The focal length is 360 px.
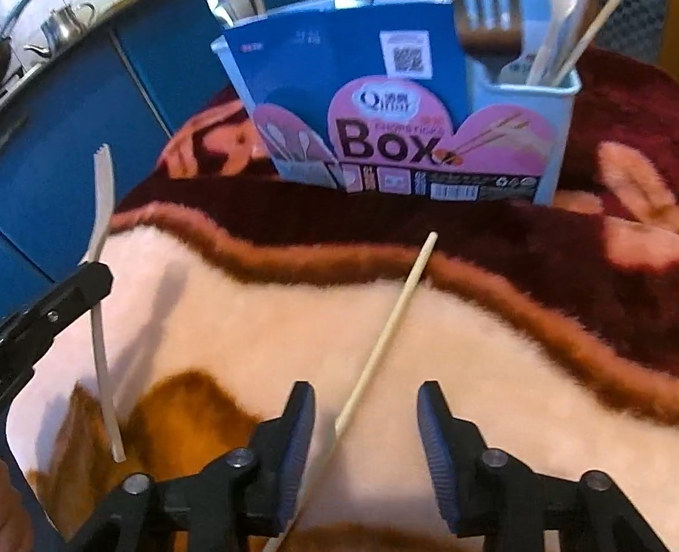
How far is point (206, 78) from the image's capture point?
0.629m

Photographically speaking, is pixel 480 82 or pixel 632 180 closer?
pixel 480 82

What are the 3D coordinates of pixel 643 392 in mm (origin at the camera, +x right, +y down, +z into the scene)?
(129, 47, 104)

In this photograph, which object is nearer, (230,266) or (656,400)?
(656,400)

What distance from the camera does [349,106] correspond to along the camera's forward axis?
15.9cm

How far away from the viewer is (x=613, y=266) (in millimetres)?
140

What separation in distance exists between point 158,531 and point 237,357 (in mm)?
111

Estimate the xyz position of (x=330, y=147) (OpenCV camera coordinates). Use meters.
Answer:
(-0.006, -0.070, 0.186)

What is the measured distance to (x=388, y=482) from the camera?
4.63 inches

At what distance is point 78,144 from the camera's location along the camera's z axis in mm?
494

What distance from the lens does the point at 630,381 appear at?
10.9cm

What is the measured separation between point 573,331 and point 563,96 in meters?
0.107

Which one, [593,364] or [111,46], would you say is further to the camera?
[111,46]

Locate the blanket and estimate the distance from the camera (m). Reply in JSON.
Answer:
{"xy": [565, 421], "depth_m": 0.111}

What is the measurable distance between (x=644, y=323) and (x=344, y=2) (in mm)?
236

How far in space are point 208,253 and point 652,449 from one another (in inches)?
10.28

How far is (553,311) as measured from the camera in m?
0.137

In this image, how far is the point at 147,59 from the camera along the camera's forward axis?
20.22 inches

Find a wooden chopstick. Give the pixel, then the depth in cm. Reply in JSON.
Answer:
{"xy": [385, 341], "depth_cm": 15.0}

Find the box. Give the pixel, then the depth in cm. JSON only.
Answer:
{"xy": [397, 130], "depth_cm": 16.2}
